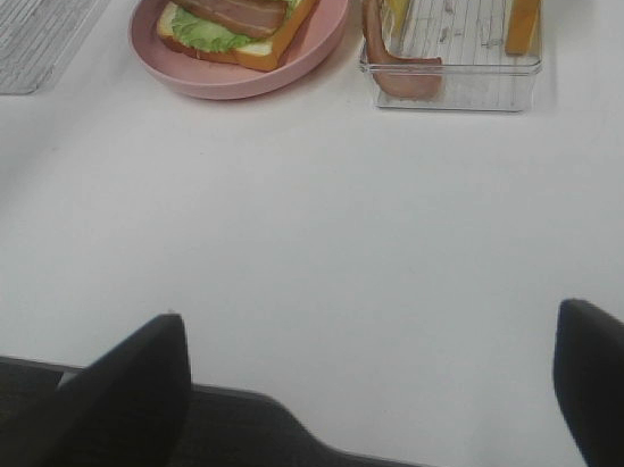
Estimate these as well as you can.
If someone at the camera is told to take the leftmost of the two, which do they pick, the brown bacon strip located at (x=402, y=85) or the lettuce located at (x=196, y=32)? Answer: the lettuce
With the origin at the lettuce located at (x=196, y=32) and x increasing to the left in the image, is the brown bacon strip located at (x=402, y=85)'s x coordinate positive or negative? Answer: negative
